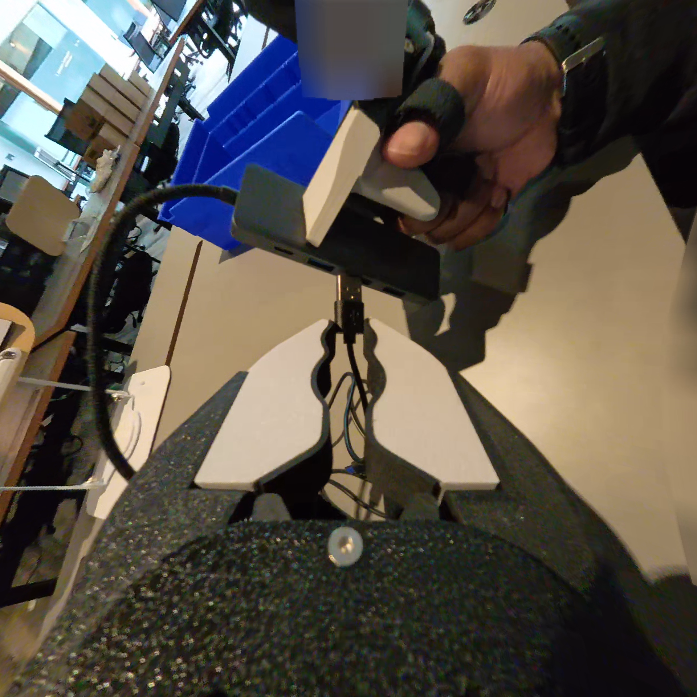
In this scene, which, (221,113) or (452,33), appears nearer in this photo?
(452,33)

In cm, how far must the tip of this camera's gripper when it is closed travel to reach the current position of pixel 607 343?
15.3

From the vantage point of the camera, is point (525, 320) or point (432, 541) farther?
point (525, 320)

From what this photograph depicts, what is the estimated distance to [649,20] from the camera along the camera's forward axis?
15.1cm

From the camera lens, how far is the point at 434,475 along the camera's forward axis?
66 mm

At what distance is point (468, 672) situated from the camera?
0.125 feet

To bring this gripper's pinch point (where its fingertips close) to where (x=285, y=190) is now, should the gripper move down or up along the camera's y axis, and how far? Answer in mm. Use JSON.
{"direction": "up", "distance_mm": 60}

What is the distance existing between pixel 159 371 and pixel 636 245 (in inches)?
23.05

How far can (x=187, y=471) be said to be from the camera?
0.214ft

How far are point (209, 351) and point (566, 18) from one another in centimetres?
45.2

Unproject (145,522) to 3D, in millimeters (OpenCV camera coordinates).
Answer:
(-39, 33, 56)

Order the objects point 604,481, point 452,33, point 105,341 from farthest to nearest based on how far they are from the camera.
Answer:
point 105,341
point 452,33
point 604,481

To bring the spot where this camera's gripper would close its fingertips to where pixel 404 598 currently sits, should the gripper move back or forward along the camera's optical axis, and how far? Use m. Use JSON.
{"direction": "back", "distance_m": 0.100}

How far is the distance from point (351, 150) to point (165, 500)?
5.24 inches

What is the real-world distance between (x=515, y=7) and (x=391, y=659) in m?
0.499

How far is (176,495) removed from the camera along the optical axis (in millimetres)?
61

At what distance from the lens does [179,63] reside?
2.312m

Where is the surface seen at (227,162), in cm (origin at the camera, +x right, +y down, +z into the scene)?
(-21.6, -33.2, 52.1)

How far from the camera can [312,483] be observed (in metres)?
0.072

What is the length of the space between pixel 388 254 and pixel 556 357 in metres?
0.127

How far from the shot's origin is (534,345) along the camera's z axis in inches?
7.53

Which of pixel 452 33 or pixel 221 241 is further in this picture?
pixel 221 241

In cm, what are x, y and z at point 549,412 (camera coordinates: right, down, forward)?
(12.0, 3.8, 17.5)

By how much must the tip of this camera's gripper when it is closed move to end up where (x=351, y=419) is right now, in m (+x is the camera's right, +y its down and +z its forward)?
(0.003, 0.071, 0.107)

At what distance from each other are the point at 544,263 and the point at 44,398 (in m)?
1.780

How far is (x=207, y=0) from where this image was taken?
3.013m

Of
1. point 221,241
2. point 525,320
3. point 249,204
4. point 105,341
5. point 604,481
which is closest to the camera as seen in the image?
point 249,204
